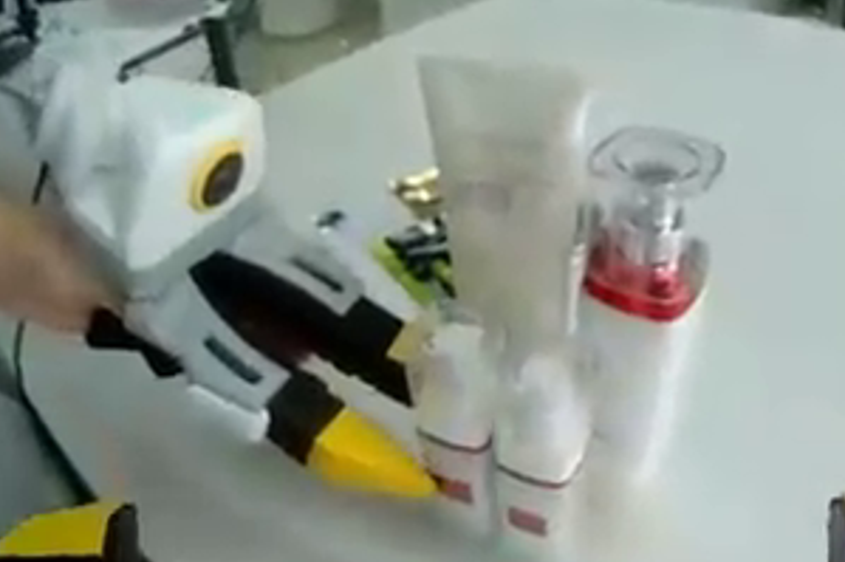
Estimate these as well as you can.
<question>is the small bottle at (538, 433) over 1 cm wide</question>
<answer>yes</answer>
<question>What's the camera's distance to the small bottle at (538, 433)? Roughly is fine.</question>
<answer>17 cm</answer>
